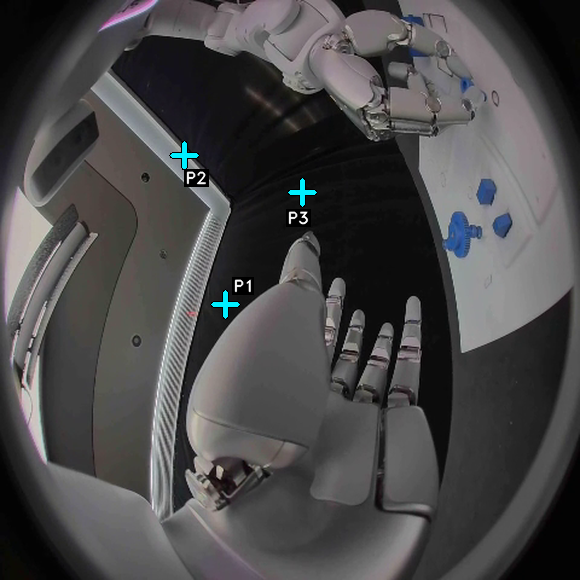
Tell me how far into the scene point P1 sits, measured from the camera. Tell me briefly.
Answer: The camera is 1.23 m from point P1.
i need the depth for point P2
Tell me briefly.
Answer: Somewhere near 1.22 m.
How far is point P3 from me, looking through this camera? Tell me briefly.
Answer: Maybe 1.10 m.
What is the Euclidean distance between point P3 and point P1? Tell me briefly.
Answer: 0.90 m
